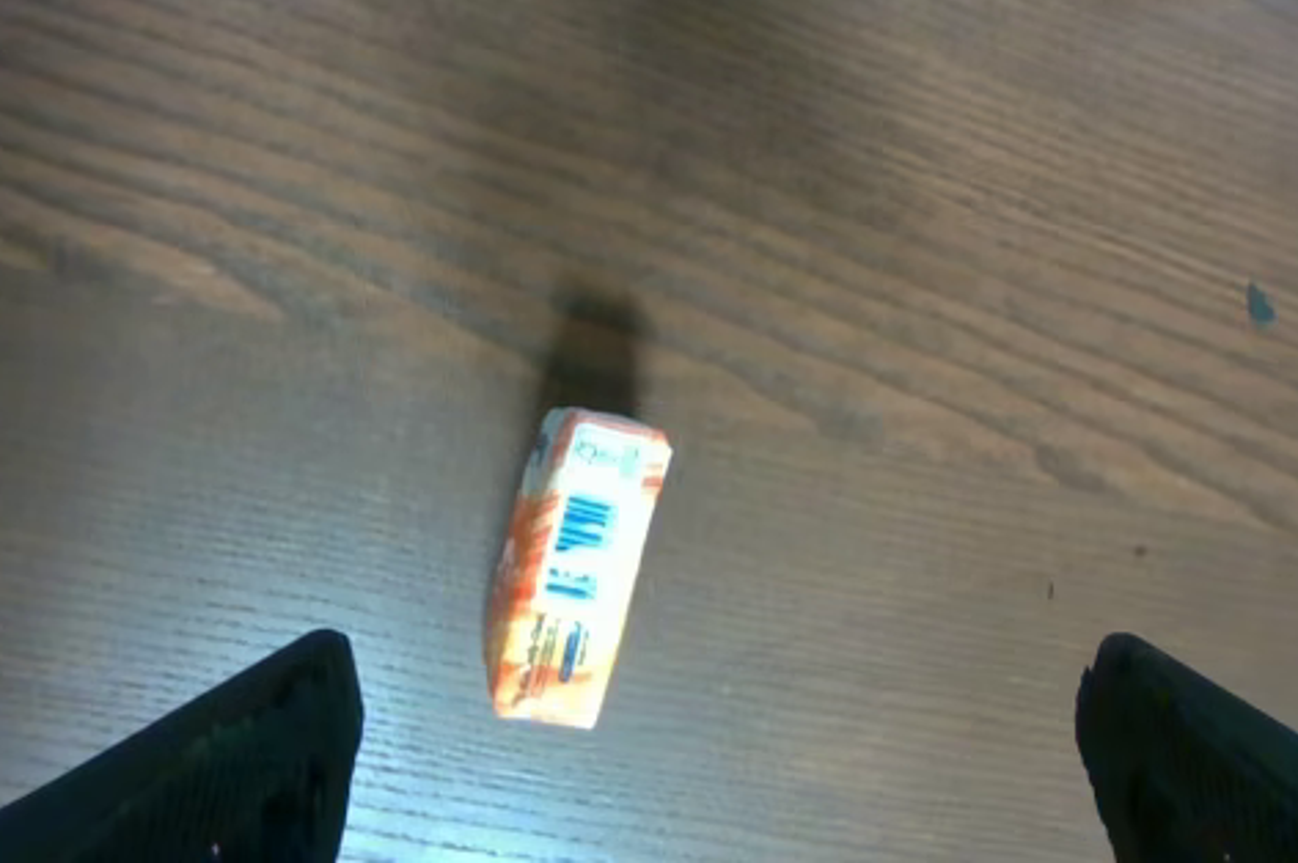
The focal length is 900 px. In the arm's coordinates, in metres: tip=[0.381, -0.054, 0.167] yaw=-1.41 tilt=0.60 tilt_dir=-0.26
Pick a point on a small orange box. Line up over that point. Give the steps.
Small orange box: pixel (600, 460)
Going straight down, the gripper lands at: (569, 549)
Gap right in the image ≈ 0.007 m
Gap up in the image ≈ 0.021 m
Image right, in the arm's axes = (cos(yaw), sin(yaw)) = (cos(-1.41), sin(-1.41)) = (0.160, -0.987)
Image up, in the arm's axes = (-sin(yaw), cos(yaw)) = (0.987, 0.160)
Move = gap right · image right + gap up · image up = 0.007 · (0.160, -0.987) + 0.021 · (0.987, 0.160) = (0.022, -0.004) m
Target = tip + move = (0.381, -0.054) + (0.022, -0.004) = (0.403, -0.058) m
Distance to move = √(0.022² + (-0.004)²) = 0.022 m
Lined up before the move (within 0.02 m)? 0.022 ≥ 0.02, so no
